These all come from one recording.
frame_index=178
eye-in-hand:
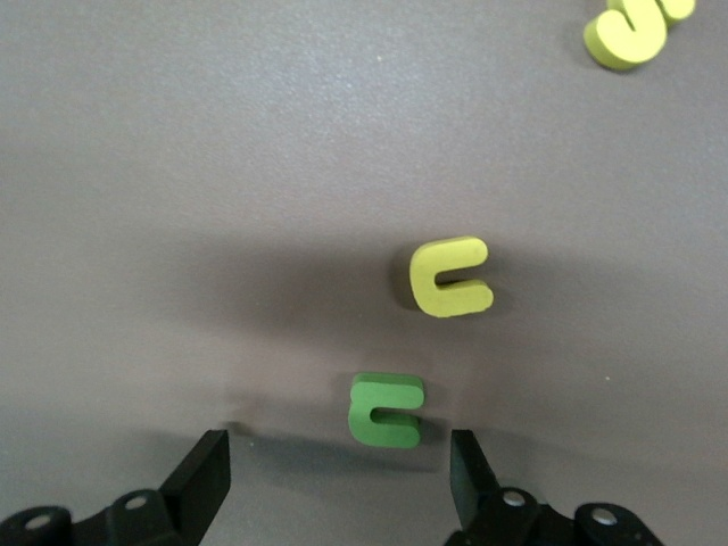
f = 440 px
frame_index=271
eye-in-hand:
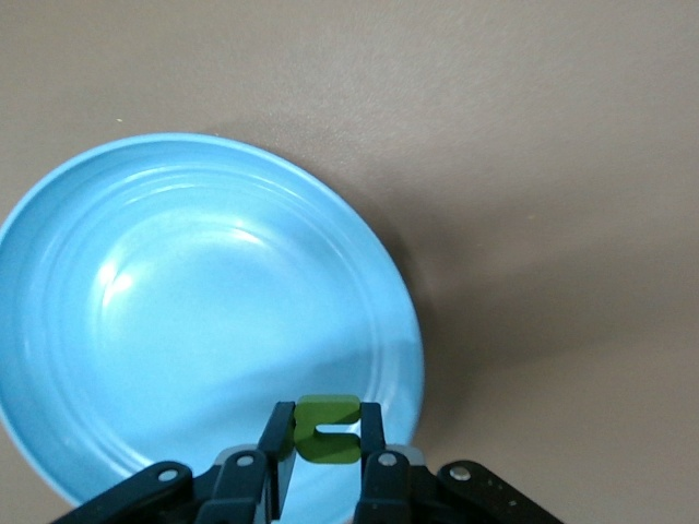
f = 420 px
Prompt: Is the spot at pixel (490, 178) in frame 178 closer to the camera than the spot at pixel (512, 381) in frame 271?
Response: Yes.

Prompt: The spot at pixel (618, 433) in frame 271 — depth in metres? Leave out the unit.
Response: 0.198

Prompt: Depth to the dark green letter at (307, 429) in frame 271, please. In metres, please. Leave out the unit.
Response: 0.143

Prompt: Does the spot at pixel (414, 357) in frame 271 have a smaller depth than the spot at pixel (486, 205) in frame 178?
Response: No.

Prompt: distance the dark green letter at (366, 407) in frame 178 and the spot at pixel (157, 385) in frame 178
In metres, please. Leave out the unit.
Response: 0.073

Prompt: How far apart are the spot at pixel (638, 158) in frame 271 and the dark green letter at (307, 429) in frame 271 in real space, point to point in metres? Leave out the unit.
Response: 0.168

